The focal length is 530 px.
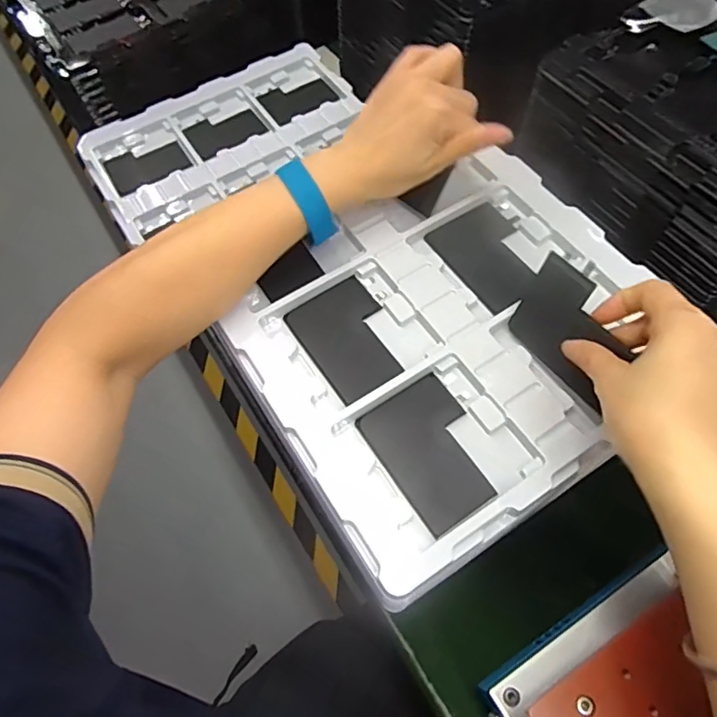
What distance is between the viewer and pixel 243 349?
1.230ft

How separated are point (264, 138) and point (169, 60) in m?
0.158

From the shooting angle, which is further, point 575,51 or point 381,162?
point 575,51

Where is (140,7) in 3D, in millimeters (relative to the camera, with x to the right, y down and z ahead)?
(-266, -429, 653)

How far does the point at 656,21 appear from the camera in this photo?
43.2 centimetres

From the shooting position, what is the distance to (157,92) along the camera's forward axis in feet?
2.140

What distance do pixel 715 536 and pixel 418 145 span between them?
0.286m

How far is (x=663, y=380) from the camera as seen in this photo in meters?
0.252

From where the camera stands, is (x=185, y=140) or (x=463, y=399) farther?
(x=185, y=140)

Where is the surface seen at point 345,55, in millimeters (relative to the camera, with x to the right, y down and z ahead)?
(-16, -368, 649)

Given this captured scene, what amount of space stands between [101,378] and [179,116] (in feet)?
1.474

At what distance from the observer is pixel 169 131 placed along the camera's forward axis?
640mm

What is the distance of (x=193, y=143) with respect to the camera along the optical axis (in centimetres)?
62.5

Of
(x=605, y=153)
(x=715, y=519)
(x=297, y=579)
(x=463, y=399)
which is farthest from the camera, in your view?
(x=297, y=579)

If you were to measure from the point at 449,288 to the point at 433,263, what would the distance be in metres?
0.026

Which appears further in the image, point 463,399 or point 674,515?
point 463,399

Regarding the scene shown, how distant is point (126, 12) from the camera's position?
65.4 centimetres

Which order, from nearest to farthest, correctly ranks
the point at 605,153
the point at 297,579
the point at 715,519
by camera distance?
1. the point at 715,519
2. the point at 605,153
3. the point at 297,579

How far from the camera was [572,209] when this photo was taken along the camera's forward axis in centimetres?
41.5

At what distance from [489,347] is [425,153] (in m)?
0.143

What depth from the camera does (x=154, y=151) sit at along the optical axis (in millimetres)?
631

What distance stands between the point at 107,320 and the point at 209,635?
27.62 inches

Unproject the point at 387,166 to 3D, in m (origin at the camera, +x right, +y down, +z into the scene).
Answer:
(0.020, -0.135, 0.375)
